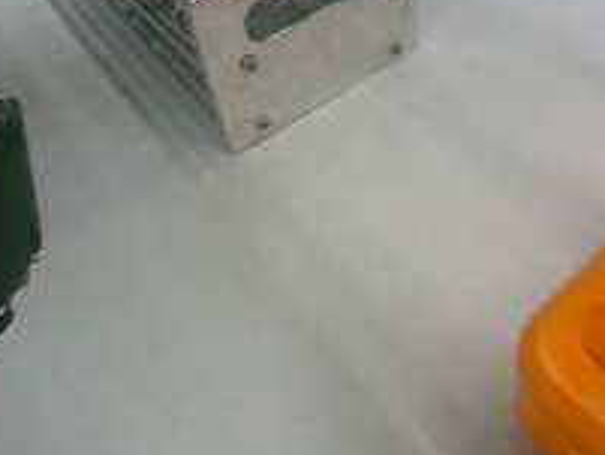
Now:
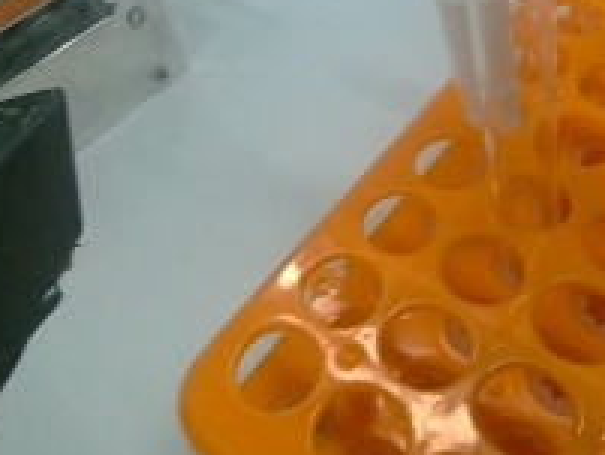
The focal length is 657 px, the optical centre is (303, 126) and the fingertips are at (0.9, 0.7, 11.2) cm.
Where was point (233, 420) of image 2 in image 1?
[589, 379]
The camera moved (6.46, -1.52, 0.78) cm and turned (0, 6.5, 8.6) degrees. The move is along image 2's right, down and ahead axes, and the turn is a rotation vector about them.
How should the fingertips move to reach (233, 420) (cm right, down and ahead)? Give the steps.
In image 1: (589, 379)
Lens distortion: small
Without the rotation = (589, 379) rotated by (0, -6.5, -8.6) degrees = (537, 330)
Shift in x = 537 − 233 = 304 px
Pixels from centre = 537 − 303 = 234 px
Depth = (focal length × move right − pixels from centre × move ahead) / shift = (657 × 6.46 − 234 × 0.78) / 304 = (4244.22 − 182.52) / 304 = 4061.7 / 304 = 13.4 cm
Right of the camera = (x − centre x) × depth / focal length = (233 − 303) × 13.4 / 657 = -1.4 cm
Down from the camera = (y − centre y) × depth / focal length = (420 − 126) × 13.4 / 657 = 6.0 cm
Offset = (right, down, depth) − fingertips = (-1.4, 6.0, 13.4) − (0.9, 0.7, 11.2) = (-2.3, 5.3, 2.2) cm
Is that point where the fingertips would close? no
